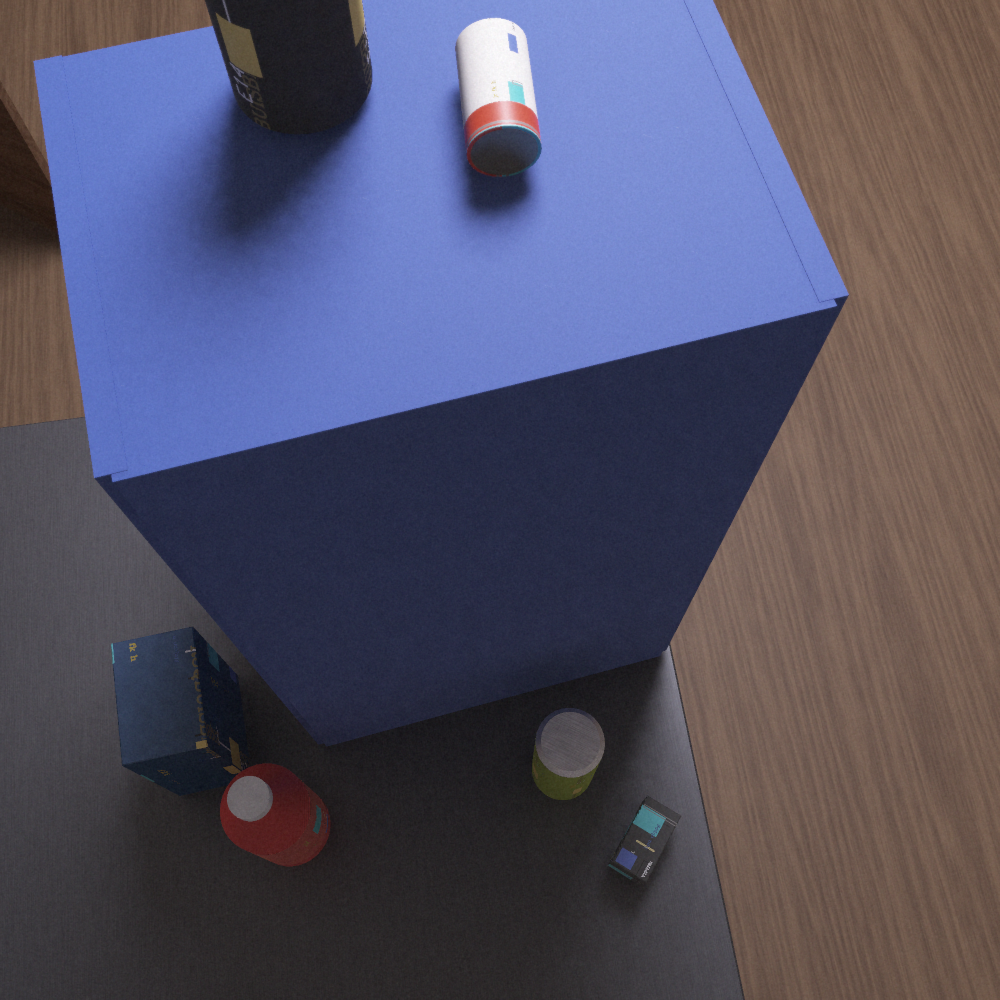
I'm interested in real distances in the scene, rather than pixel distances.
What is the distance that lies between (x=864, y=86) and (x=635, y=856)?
164.4 cm

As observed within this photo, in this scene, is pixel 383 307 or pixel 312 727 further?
pixel 312 727

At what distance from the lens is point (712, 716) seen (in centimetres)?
160.1

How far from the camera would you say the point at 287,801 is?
82.4 centimetres

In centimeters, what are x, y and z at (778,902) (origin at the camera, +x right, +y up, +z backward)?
(37.5, -54.2, -150.5)

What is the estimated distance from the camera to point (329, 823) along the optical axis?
3.123 feet

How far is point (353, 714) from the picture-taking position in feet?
2.961

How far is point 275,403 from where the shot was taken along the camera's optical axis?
0.459 m

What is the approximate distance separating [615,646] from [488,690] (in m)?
0.116

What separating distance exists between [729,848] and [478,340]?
123.7cm

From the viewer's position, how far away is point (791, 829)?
1541 millimetres

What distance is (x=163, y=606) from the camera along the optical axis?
1.033 metres

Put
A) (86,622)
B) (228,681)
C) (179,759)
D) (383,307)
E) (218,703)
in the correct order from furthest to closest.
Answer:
(86,622)
(228,681)
(218,703)
(179,759)
(383,307)

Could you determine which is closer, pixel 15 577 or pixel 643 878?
pixel 643 878

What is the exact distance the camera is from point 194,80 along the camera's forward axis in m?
0.524

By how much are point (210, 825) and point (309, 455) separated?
59.5cm

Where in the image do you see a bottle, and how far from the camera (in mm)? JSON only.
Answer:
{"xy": [274, 815], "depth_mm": 813}

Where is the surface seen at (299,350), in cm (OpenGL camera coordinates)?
(-8.4, 6.3, -46.8)
